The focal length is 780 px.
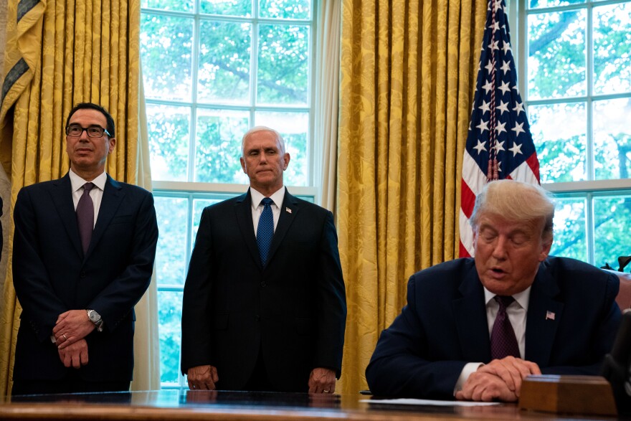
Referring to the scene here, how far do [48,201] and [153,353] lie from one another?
4.45 feet

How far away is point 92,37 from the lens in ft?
14.5

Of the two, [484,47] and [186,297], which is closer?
[186,297]

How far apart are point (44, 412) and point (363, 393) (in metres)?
1.25

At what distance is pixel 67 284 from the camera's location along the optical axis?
3182 mm

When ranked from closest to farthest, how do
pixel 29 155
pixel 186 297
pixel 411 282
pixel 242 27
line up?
pixel 411 282 → pixel 186 297 → pixel 29 155 → pixel 242 27

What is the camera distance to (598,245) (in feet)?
15.1

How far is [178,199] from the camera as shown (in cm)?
484

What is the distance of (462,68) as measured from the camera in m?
4.61

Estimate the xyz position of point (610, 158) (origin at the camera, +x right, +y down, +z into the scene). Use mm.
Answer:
(1773, -315, 4660)

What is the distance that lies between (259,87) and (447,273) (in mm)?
2994

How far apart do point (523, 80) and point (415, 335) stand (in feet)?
10.2

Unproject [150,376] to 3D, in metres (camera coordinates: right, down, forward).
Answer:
(-0.91, 0.91, 4.28)

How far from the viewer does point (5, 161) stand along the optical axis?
14.4 ft

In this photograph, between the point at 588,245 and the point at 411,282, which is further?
the point at 588,245

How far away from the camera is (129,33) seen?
4.48 m

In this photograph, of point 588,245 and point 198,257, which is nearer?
point 198,257

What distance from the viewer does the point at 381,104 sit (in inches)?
181

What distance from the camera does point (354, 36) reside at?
4691mm

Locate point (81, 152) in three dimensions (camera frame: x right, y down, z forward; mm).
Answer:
(-1021, -253, 3383)

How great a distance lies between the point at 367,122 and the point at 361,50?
454 millimetres

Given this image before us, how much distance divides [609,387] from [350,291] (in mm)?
3130

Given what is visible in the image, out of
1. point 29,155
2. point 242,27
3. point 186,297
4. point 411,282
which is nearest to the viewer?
point 411,282
